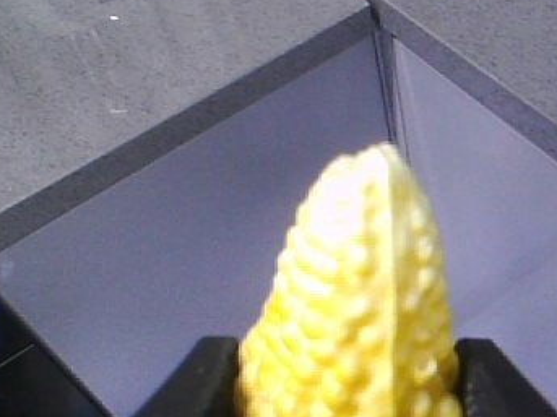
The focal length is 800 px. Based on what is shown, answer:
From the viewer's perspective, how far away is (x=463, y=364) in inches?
4.23

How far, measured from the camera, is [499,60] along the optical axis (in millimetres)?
685

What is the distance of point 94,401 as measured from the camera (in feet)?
3.213

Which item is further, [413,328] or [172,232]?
[172,232]

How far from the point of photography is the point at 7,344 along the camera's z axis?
834 mm

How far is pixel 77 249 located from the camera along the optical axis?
2.613 ft

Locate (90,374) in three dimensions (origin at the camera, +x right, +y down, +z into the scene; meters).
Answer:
(-0.210, 0.187, 0.933)

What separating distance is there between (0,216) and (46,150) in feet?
0.246

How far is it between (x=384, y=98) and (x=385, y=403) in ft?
2.735

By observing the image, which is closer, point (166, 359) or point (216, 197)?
point (216, 197)

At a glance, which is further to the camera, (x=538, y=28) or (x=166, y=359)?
(x=166, y=359)

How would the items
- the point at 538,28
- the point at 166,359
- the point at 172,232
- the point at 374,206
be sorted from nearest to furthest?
1. the point at 374,206
2. the point at 538,28
3. the point at 172,232
4. the point at 166,359

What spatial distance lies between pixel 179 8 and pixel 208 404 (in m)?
0.787

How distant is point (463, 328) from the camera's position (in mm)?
1171

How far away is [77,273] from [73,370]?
151 millimetres

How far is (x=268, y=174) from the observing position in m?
0.879

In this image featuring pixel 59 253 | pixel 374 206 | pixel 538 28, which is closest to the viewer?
pixel 374 206

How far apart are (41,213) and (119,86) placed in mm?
143

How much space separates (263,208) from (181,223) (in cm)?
10.6

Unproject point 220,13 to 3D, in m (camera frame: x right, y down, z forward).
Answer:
(-0.059, -0.199, 0.822)

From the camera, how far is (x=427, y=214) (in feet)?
0.340

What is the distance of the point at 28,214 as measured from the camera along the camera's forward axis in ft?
2.388

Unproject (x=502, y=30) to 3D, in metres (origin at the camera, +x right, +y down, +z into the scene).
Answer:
(0.202, -0.161, 0.707)
